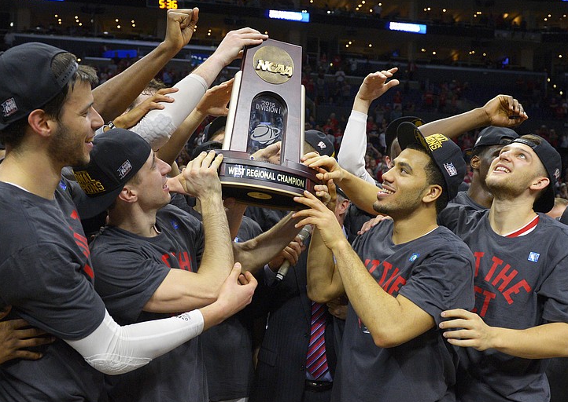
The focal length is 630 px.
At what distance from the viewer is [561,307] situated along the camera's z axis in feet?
8.88

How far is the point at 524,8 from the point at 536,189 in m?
30.3

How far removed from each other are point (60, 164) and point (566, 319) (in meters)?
2.13

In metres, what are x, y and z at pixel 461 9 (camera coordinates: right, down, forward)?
(8.78, -9.48, 30.88)

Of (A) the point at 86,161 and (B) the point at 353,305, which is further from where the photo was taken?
(B) the point at 353,305

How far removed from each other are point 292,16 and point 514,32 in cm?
1037

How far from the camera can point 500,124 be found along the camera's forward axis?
3.68m

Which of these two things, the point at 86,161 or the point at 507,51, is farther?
the point at 507,51

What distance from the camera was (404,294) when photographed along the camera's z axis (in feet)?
8.27

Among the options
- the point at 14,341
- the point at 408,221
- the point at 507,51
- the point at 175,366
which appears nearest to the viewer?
the point at 14,341

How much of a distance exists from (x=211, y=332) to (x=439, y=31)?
89.1 ft

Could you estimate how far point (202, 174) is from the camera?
7.94 feet

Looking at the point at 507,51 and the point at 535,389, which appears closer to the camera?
the point at 535,389

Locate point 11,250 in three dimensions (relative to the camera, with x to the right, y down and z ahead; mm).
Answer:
(-804, 147, 1859)

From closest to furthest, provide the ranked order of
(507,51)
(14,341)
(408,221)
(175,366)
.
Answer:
(14,341) < (175,366) < (408,221) < (507,51)

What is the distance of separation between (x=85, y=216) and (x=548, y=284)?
6.54ft

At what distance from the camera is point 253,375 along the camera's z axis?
3.33 m

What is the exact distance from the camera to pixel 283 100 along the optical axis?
270 cm

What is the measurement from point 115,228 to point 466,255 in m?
1.46

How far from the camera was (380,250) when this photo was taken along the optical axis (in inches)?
115

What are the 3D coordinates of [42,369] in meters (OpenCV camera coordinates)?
(-0.78, 0.55, 2.04)

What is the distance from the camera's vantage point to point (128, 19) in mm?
28277

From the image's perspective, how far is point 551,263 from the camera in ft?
9.20
